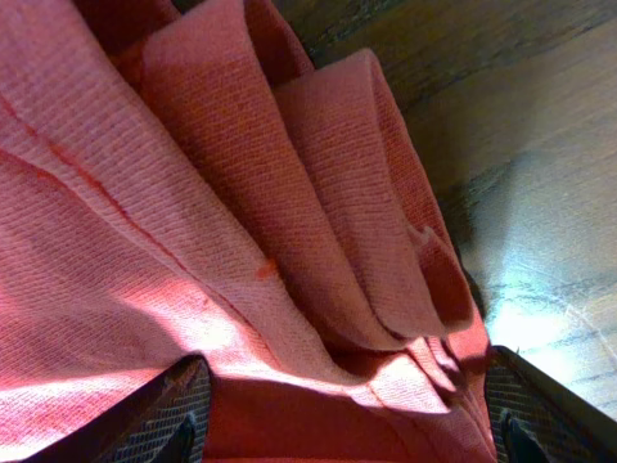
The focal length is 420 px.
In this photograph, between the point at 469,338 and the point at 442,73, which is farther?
the point at 469,338

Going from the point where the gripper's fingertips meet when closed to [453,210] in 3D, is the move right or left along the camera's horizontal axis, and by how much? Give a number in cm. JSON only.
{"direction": "right", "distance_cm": 1.9}

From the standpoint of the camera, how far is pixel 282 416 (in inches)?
4.15

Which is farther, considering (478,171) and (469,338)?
(469,338)

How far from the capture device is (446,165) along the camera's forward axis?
69mm

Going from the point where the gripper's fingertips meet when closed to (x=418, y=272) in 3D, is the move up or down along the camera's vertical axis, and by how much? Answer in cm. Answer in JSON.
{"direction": "up", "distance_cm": 2.8}

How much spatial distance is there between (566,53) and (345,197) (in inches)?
1.53

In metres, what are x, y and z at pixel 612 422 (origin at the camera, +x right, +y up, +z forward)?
(0.045, -0.029, 0.058)

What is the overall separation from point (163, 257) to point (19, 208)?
22mm

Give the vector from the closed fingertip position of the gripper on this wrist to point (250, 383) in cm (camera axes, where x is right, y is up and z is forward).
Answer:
(-2.1, -0.2, 0.7)

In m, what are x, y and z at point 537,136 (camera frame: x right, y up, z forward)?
(0.038, 0.016, 0.066)

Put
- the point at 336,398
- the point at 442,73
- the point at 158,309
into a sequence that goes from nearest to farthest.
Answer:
the point at 442,73 < the point at 158,309 < the point at 336,398

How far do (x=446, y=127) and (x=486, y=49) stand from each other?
13 mm

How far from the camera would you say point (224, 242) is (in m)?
0.063

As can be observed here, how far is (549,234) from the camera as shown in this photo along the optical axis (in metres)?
0.078

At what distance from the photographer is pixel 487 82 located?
6.1 cm

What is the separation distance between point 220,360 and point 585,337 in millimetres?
87

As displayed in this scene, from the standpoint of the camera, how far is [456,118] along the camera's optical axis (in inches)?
2.54

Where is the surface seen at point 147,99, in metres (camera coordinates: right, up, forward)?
(-0.021, 0.018, 0.057)

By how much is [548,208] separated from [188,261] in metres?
0.064

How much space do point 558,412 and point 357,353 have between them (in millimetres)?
36

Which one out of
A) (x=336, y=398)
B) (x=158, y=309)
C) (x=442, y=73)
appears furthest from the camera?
(x=336, y=398)

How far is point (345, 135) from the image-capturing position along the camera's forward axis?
5.7 centimetres

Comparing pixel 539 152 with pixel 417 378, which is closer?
pixel 539 152

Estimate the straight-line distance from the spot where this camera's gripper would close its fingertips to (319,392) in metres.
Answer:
0.013

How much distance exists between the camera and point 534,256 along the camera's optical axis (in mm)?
81

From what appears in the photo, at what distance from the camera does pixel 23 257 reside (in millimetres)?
70
